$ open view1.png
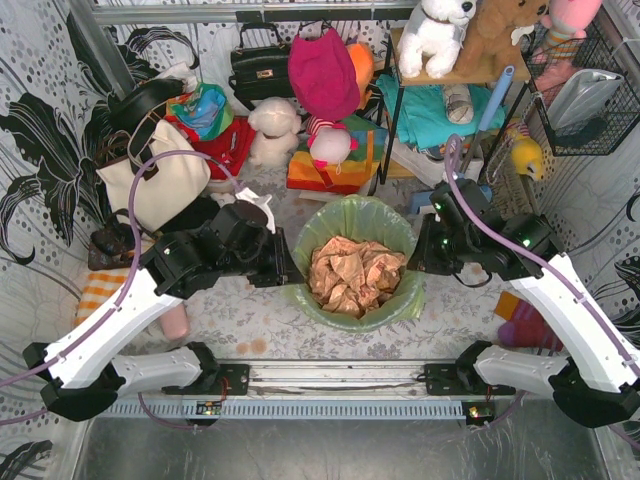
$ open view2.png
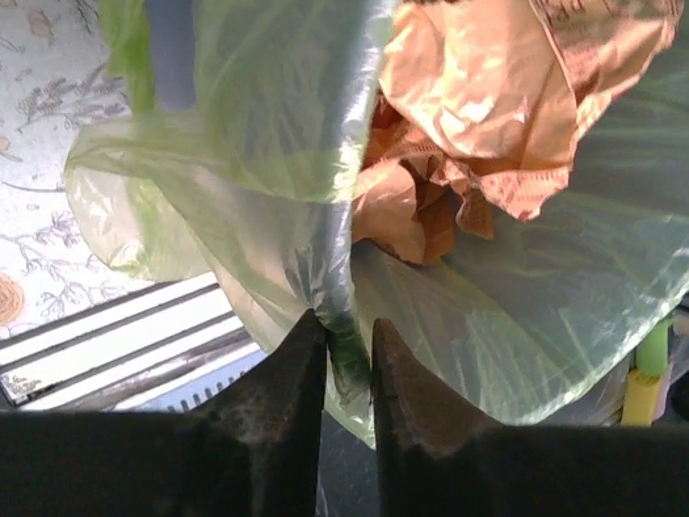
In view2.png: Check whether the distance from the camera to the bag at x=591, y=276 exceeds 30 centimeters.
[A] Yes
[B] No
[B]
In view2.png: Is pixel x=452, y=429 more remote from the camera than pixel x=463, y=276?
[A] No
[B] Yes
[A]
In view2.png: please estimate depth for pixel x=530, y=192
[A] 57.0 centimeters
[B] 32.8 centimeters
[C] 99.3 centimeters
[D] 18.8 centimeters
[D]
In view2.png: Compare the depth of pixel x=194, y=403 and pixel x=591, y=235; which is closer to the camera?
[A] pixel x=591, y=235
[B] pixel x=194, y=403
[A]
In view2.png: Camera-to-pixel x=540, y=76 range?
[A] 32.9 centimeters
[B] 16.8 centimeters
[B]
